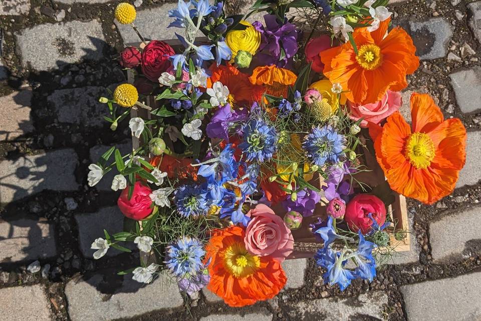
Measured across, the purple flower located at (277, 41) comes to 54 millimeters.
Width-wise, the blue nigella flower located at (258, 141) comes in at 36 millimeters.
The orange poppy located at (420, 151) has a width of 91 millimeters.
